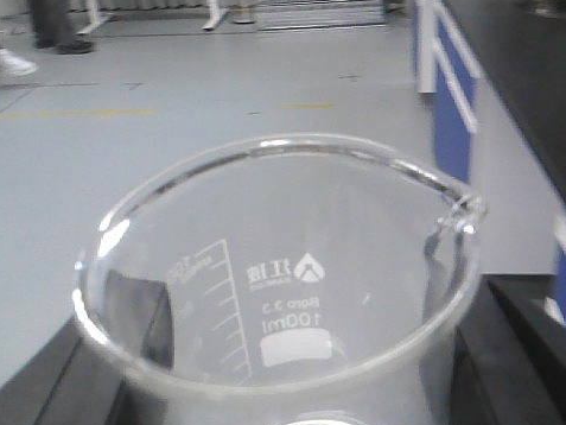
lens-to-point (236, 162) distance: 13 cm
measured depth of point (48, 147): 286 cm
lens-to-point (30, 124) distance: 314 cm
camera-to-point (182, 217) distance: 13 cm
